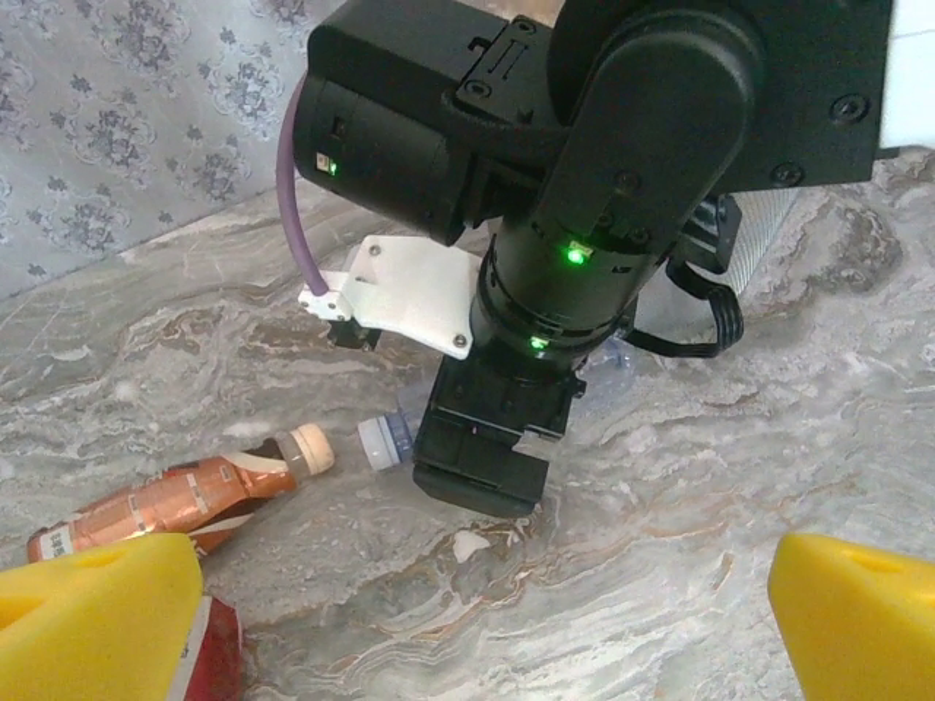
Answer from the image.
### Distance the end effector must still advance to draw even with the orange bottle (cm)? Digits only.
18.7

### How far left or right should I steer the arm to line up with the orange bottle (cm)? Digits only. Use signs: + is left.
15.7

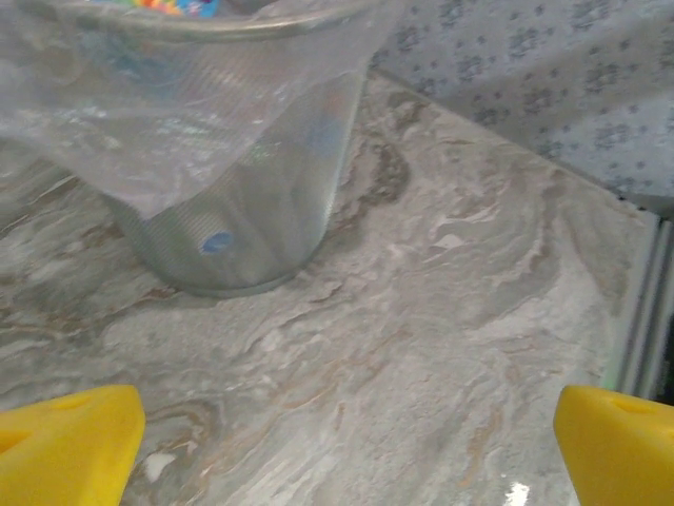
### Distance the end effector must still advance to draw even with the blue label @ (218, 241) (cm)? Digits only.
24.1

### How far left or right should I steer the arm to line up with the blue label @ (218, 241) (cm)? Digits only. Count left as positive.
10.6

